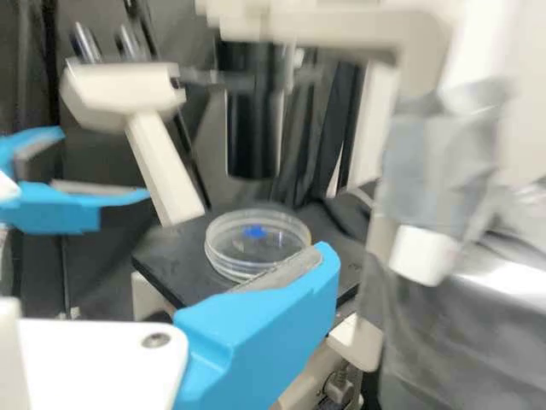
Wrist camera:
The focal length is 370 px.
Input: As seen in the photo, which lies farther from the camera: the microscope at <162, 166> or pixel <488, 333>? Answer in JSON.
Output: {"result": "microscope at <162, 166>"}
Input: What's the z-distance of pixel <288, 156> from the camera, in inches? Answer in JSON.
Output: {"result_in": 45.3}
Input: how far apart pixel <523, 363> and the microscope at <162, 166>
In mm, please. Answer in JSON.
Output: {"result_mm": 366}
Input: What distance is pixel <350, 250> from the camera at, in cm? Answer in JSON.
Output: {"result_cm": 35.7}
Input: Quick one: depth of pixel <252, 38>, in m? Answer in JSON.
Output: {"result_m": 0.250}
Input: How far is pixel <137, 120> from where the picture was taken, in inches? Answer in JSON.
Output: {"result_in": 16.9}
